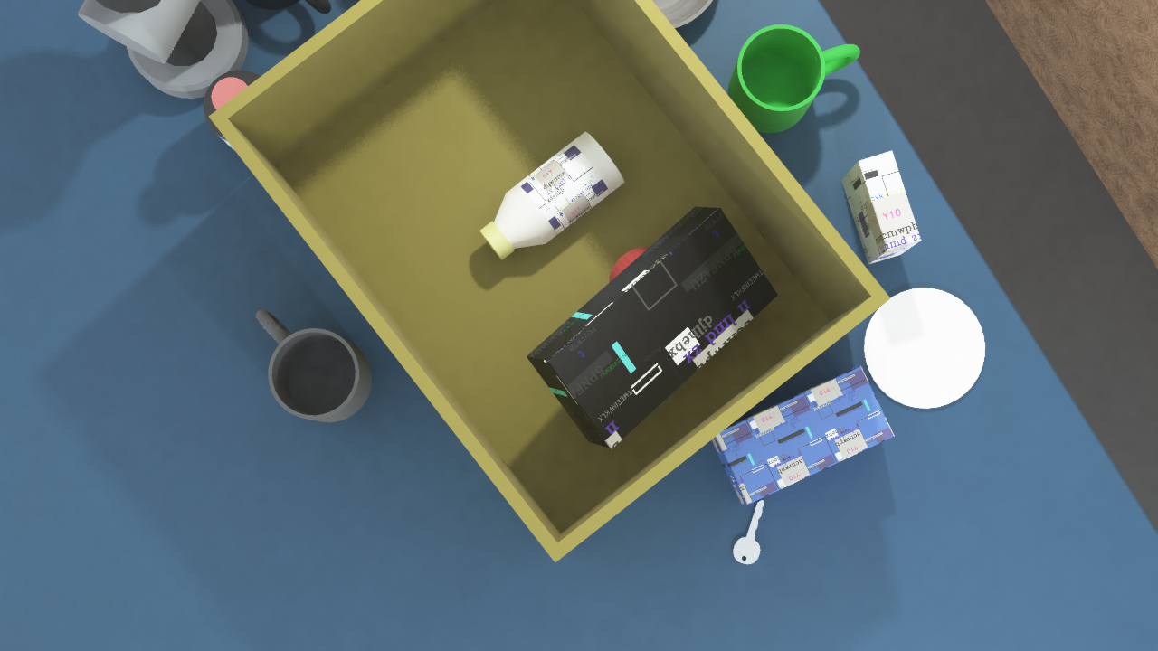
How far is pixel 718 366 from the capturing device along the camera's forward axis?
1526 mm

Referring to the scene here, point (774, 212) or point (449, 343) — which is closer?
point (774, 212)

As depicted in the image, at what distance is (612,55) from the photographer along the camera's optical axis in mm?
1547

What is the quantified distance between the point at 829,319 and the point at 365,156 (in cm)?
40.4

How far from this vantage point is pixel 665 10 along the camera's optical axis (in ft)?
5.076

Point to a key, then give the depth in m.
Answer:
[749,542], 1.514 m

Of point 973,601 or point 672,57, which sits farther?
point 973,601

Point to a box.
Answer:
(880, 207)

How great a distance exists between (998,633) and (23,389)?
0.820 metres

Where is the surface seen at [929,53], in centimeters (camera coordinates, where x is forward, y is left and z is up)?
(227.9, -42.9, 33.2)

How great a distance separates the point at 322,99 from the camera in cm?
145.1

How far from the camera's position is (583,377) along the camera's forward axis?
1.399m

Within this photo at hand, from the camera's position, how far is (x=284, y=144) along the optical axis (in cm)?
148.8

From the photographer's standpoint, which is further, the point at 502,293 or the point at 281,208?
the point at 502,293

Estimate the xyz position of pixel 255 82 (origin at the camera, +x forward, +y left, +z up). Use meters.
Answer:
(1.326, 0.230, 0.173)

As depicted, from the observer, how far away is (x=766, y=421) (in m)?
1.460

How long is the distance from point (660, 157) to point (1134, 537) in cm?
49.5

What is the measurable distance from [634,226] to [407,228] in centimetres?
18.7

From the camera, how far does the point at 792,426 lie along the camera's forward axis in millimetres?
1460
